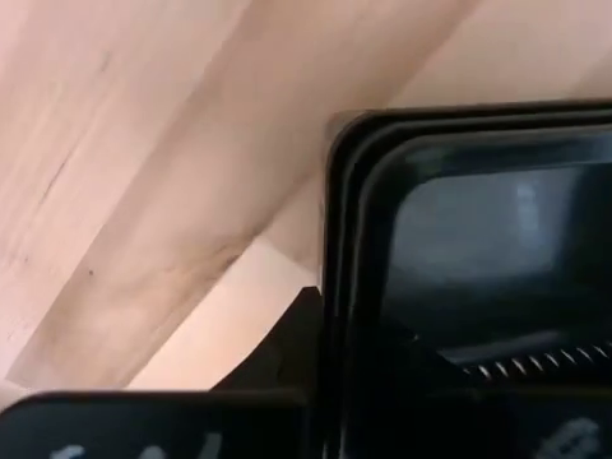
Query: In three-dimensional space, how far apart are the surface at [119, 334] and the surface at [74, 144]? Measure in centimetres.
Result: approx. 7.8 cm
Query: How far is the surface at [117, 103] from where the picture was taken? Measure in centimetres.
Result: approx. 11.8 cm
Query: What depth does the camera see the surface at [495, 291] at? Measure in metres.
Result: approx. 0.153 m
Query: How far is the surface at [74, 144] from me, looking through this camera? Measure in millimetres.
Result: approx. 123 mm
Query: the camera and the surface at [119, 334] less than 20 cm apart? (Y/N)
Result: Y
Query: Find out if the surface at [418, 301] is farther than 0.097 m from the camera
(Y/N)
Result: Y
